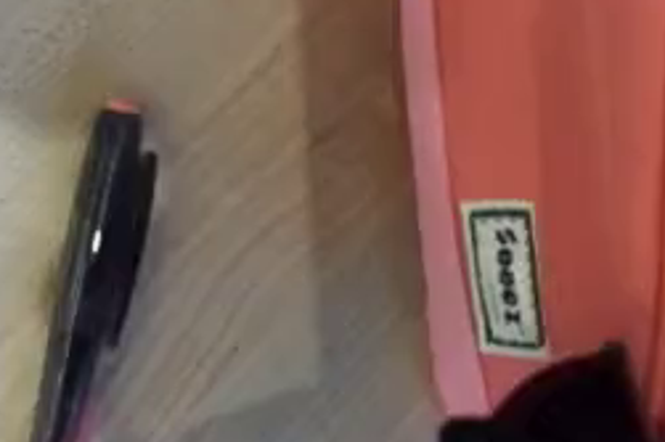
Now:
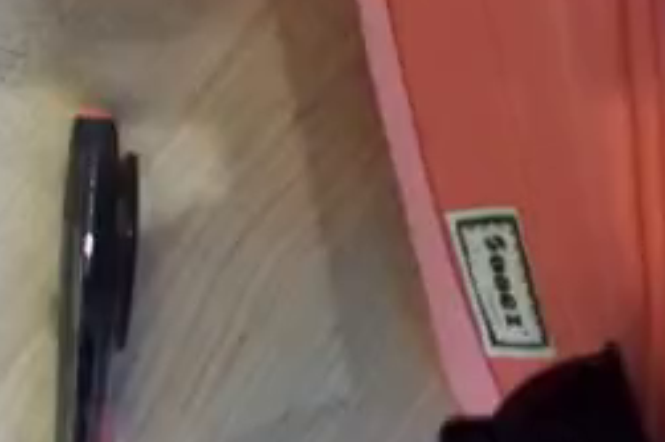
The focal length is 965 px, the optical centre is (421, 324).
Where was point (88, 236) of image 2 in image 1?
[98, 227]
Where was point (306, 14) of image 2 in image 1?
[338, 40]
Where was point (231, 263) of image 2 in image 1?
[233, 273]
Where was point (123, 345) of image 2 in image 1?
[114, 344]
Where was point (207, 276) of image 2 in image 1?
[207, 284]
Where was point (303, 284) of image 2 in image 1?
[300, 303]
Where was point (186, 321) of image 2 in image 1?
[180, 326]
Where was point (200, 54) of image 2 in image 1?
[230, 64]
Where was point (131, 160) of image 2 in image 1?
[150, 158]
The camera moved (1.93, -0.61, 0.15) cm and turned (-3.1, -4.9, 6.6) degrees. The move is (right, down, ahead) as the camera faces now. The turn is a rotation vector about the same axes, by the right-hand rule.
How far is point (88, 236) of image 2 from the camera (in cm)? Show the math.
In image 1: (98, 227)
Lens distortion: small
With the camera's turn undone = (98, 227) rotated by (3.1, 4.9, -6.6) degrees = (174, 210)
Disparity in x = 174 - 88 = 86 px
Pixels from centre = 174 - 421 = -247 px
Depth = (focal length · move right - pixels from centre · move ahead) / disparity = (965 · 1.93 - (-247) · 0.15) / 86 = (1862.45 - (-37.05)) / 86 = 1899.5 / 86 = 22.1 cm
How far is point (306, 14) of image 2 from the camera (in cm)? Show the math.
In image 1: (338, 40)
Lens distortion: small
With the camera's turn undone = (338, 40) rotated by (3.1, 4.9, -6.6) degrees = (384, -9)
Disparity in x = 384 - 306 = 78 px
Pixels from centre = 384 - 421 = -37 px
Depth = (focal length · move right - pixels from centre · move ahead) / disparity = (965 · 1.93 - (-37) · 0.15) / 78 = (1862.45 - (-5.55)) / 78 = 1868 / 78 = 23.9 cm
